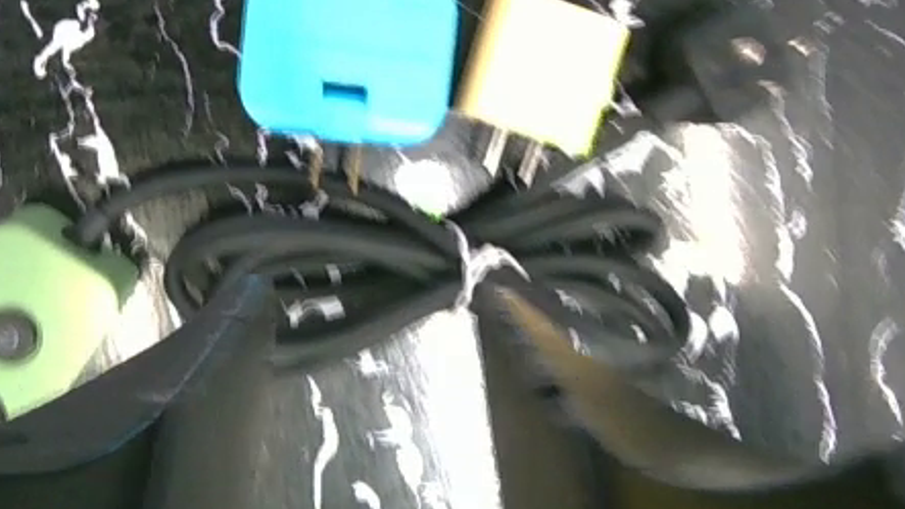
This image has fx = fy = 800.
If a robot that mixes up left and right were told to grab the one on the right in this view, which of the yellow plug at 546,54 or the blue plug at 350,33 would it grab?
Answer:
the blue plug
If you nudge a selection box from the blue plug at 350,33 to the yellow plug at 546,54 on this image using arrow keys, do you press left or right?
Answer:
right
